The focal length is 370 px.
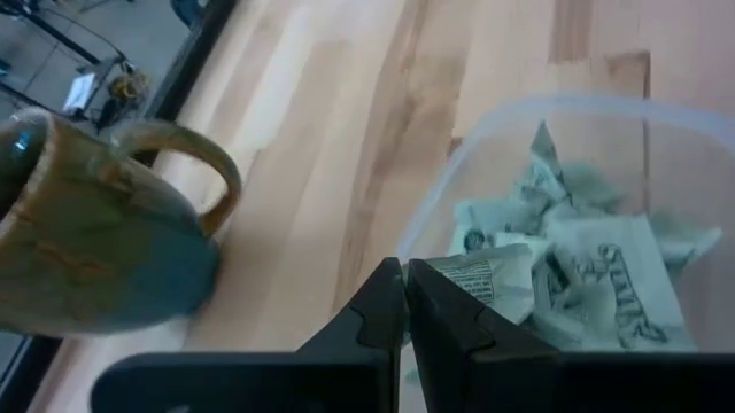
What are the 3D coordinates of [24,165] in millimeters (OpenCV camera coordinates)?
(-181, -23, 192)

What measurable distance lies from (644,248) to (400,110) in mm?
147

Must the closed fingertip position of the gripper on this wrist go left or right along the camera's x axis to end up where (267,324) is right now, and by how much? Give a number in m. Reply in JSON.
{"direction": "left", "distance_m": 0.067}

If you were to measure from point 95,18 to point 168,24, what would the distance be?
1.388m

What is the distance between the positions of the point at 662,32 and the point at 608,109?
0.046 meters

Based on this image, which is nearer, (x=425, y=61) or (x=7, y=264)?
(x=7, y=264)

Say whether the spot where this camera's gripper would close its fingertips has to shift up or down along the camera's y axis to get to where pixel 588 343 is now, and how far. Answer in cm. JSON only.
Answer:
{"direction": "down", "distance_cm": 1.8}

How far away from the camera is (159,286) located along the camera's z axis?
0.190m

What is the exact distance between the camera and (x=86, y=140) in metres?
0.166

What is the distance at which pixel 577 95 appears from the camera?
0.179m

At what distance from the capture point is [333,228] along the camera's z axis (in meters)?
0.211

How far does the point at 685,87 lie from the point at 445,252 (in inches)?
4.91

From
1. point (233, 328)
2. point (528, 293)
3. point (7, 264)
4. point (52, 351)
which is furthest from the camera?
point (52, 351)

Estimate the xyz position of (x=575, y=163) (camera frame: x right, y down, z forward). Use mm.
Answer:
(85, -19, 153)

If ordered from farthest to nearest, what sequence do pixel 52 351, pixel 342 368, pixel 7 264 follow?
pixel 52 351, pixel 7 264, pixel 342 368

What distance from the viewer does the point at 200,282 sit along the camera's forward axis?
219 mm

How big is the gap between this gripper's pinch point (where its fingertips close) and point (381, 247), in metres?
0.083

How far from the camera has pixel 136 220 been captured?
174mm

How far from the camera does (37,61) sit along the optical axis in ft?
11.208

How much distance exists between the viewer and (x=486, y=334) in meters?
0.063

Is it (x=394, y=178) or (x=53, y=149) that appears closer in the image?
(x=53, y=149)

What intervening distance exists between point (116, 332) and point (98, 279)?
0.148 feet

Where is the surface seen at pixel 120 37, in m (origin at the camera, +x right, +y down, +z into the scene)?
(-2.148, -1.481, 3.150)

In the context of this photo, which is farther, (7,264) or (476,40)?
(476,40)

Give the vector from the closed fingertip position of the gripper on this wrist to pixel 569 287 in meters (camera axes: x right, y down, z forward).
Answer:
(0.052, 0.005, 0.006)

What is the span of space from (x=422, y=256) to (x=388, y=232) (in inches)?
0.94

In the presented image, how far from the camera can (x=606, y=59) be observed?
0.589ft
